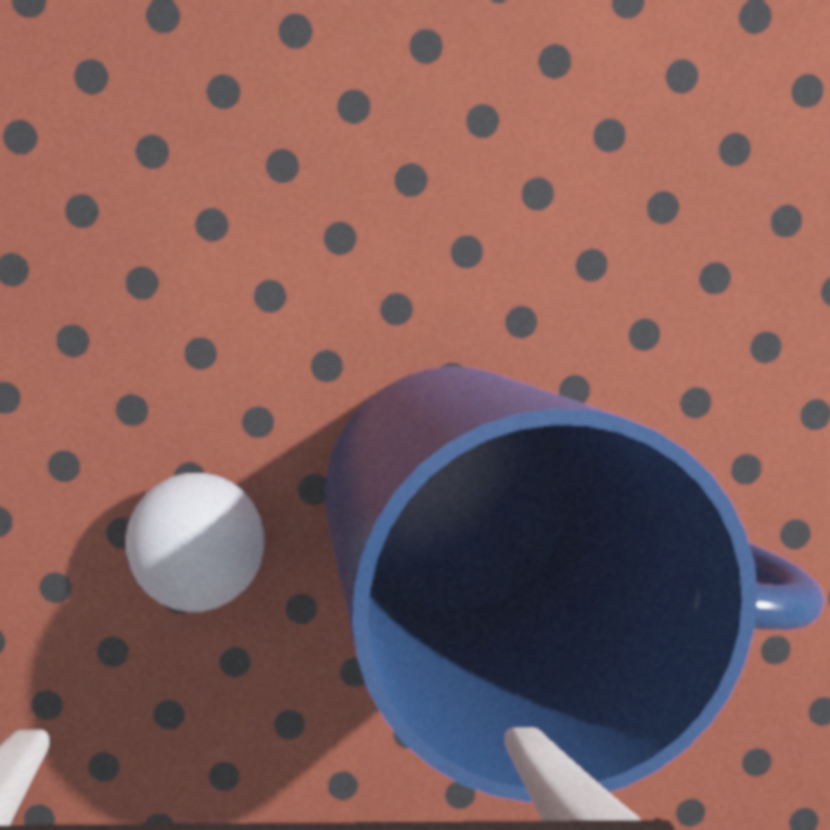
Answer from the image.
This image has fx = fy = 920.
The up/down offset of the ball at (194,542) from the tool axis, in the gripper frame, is 0.4 centimeters up.
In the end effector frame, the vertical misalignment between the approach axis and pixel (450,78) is 13.5 centimeters up.
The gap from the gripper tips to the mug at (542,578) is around 15.9 centimeters.
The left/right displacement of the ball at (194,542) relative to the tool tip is 2.3 centimeters left.
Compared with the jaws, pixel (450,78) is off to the right.
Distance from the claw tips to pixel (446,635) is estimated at 13.2 centimeters.
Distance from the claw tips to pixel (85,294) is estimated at 17.2 centimeters.
